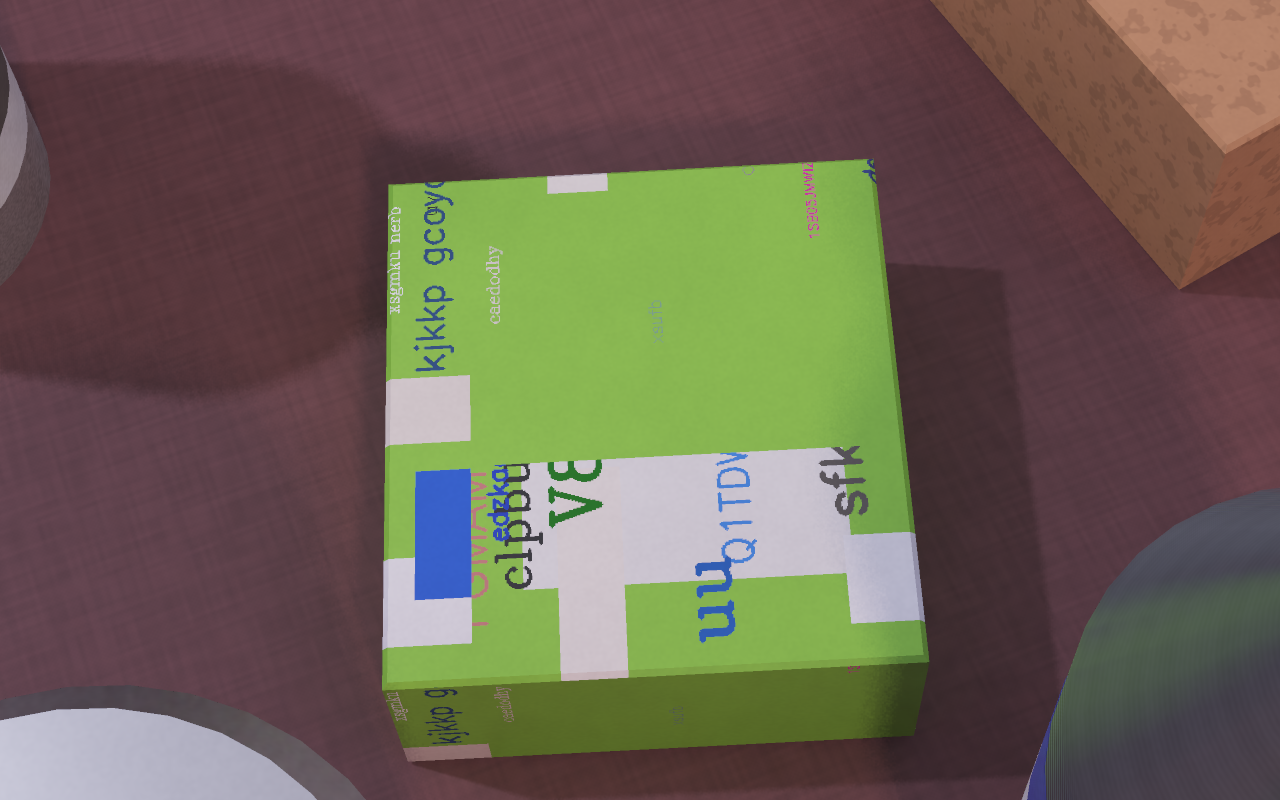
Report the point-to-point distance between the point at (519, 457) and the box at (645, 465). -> 0.018m
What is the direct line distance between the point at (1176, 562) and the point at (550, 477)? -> 0.119m
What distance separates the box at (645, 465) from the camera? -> 0.326m
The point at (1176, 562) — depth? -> 0.227m
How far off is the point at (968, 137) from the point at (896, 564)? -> 0.101m
